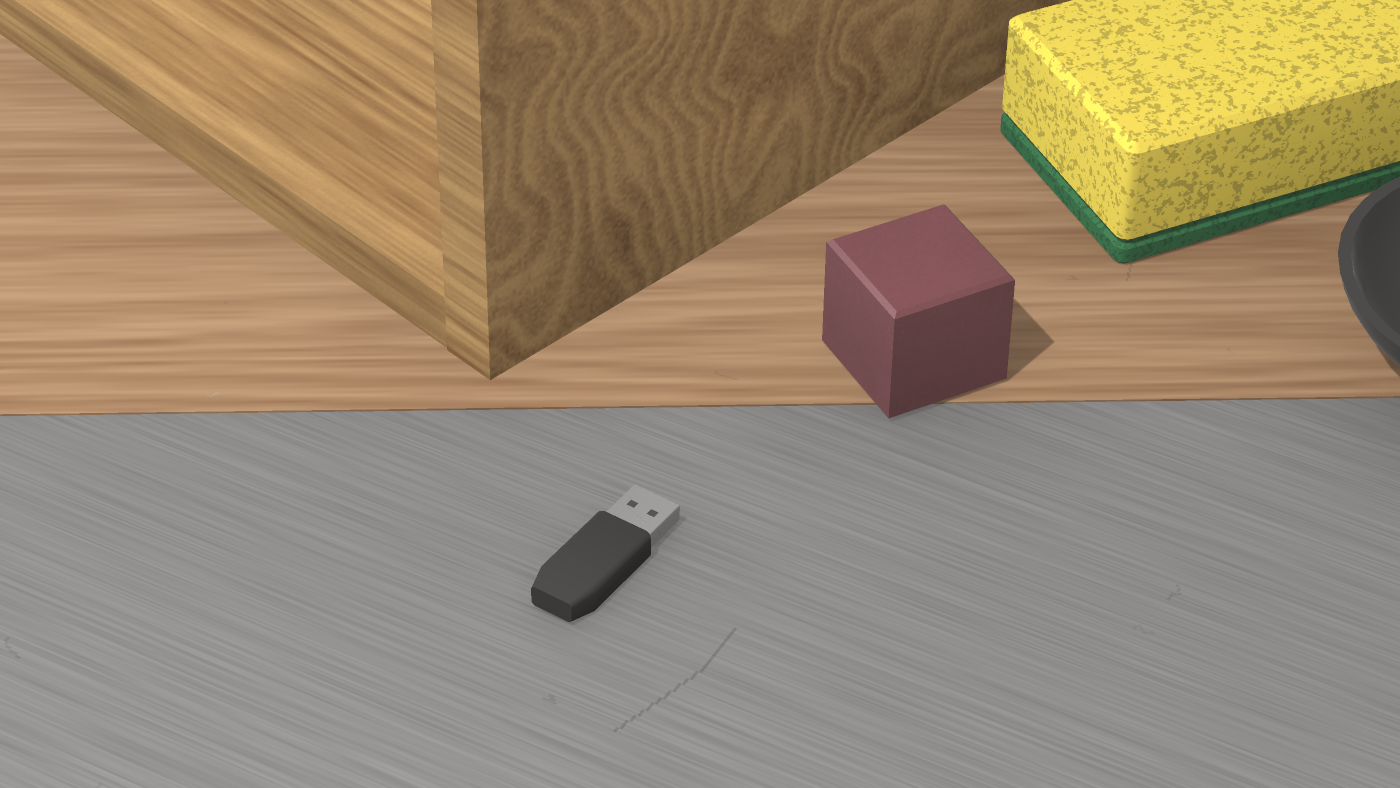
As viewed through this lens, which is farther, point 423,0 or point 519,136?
point 423,0

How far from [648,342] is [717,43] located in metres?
0.070

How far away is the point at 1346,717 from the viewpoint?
735 millimetres

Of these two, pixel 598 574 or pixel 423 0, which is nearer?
pixel 598 574

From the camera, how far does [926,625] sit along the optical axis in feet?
2.476

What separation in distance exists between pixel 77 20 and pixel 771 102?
18.2 centimetres

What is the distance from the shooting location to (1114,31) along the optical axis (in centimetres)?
86.0

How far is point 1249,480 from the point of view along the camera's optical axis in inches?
31.13

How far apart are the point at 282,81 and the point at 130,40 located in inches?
1.67

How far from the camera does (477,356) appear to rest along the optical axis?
81.2 centimetres

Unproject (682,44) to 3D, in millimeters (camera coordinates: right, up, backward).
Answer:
(-4, 78, -804)

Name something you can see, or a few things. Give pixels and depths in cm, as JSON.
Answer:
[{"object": "USB stick", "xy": [603, 554], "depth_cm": 76.0}]

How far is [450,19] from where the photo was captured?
757 millimetres

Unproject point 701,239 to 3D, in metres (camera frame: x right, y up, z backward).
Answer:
(0.000, 0.036, -0.846)

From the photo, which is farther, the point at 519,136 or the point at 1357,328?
the point at 1357,328

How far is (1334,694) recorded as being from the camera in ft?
2.429

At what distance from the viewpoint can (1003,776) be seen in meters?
0.722
